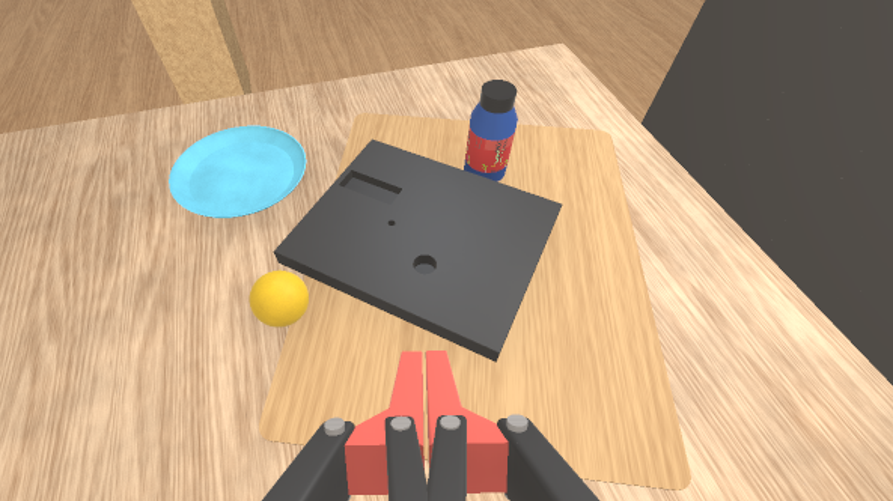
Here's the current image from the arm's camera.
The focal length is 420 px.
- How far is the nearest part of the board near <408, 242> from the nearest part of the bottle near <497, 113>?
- Roughly 7 mm.
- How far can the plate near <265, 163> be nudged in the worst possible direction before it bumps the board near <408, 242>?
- Roughly 32 mm.
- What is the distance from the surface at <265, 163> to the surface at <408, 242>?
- Roughly 188 mm.
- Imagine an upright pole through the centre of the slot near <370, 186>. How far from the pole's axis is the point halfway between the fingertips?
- Roughly 239 mm.
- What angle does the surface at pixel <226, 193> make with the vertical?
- Roughly 90°.
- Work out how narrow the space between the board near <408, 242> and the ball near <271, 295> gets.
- Roughly 15 mm.
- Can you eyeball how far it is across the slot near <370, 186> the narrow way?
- Roughly 23 mm.
